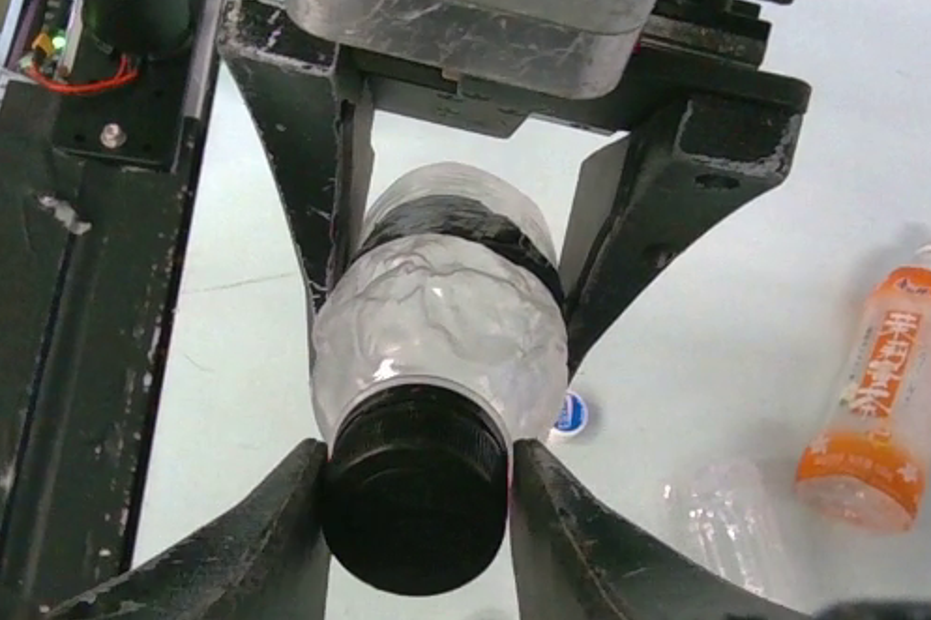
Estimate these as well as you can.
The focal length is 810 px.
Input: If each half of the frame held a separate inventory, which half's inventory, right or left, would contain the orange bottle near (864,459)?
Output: Right
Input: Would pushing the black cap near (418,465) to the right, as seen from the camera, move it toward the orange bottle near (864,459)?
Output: Yes
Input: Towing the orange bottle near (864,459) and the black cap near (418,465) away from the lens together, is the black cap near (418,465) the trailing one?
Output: Yes
